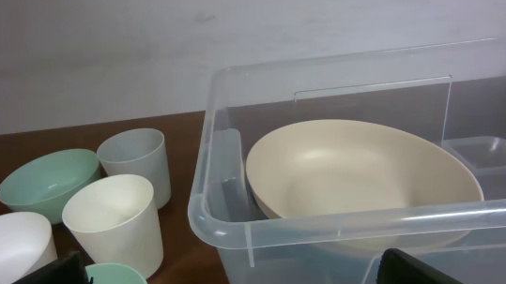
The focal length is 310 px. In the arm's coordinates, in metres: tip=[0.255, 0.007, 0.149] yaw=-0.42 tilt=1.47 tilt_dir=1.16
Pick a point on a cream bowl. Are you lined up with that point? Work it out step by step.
Cream bowl: at (362, 181)
Where the gripper would land if it went straight down: below the image
Error right in the image ~ 0.123 m
Error up in the image ~ 0.205 m
Image right, in the arm's axes = (cos(yaw), sin(yaw)) = (cos(-0.42), sin(-0.42)) = (0.913, -0.408)
Image up, in the arm's axes = (-sin(yaw), cos(yaw)) = (0.408, 0.913)
Move = error right * image right + error up * image up = 0.123 * (0.913, -0.408) + 0.205 * (0.408, 0.913) = (0.196, 0.137) m
Target = tip + move = (0.255, 0.007) + (0.196, 0.137) = (0.451, 0.144) m
Distance to move = sqrt(0.196**2 + 0.137**2) = 0.239 m
Lined up (within 0.02 m)? 0.239 >= 0.02, so no
